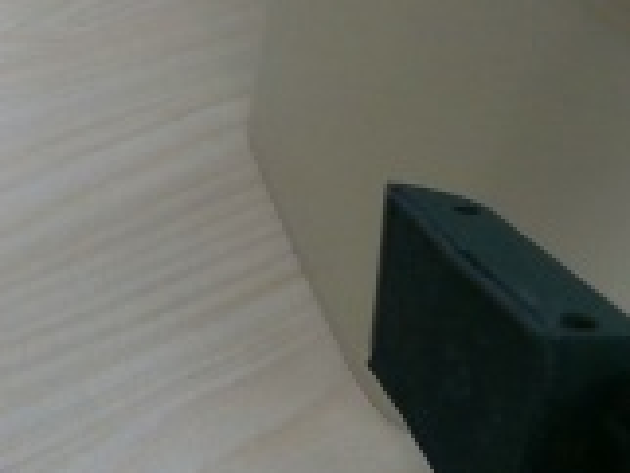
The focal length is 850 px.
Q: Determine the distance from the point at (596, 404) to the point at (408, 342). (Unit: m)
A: Roughly 0.023 m.
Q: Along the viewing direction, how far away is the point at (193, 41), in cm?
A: 32.2 cm, roughly.
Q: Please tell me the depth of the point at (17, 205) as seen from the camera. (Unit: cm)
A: Maybe 25.8 cm.
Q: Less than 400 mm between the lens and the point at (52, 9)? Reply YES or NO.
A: YES
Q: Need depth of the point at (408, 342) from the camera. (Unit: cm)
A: It's about 9.7 cm away.
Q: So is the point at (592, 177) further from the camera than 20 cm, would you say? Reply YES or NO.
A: NO
